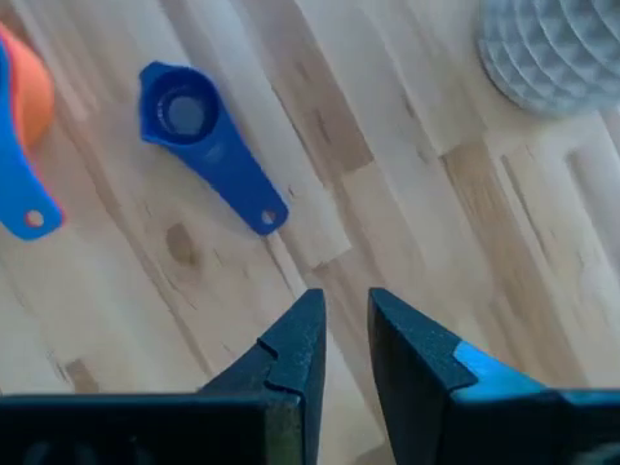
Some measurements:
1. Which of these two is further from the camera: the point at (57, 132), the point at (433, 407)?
the point at (57, 132)
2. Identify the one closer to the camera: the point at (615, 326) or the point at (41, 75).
the point at (41, 75)
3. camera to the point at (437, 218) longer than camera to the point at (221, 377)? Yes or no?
yes
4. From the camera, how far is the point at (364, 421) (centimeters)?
31.4 cm
